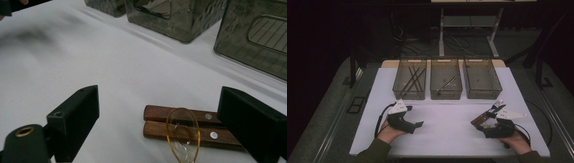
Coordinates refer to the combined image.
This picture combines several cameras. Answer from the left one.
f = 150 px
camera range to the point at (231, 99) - 8.2 centimeters
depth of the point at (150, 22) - 26.1 centimeters
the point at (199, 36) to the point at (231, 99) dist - 18.7 centimeters
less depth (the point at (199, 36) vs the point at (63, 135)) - the point at (63, 135)
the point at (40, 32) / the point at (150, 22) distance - 25.0 centimeters
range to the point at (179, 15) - 20.9 centimeters
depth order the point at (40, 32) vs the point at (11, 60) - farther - the point at (40, 32)
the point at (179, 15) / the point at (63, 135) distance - 20.7 centimeters
